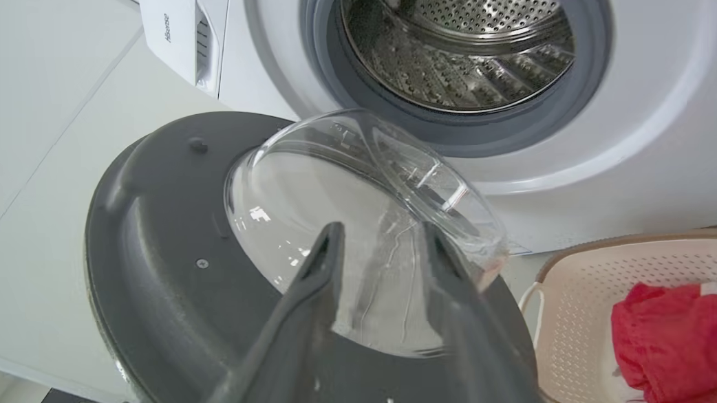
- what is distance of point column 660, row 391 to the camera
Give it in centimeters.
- 37.9 cm
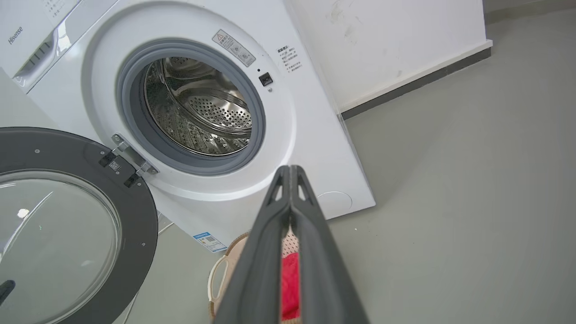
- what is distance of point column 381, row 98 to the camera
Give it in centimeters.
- 104.1 cm
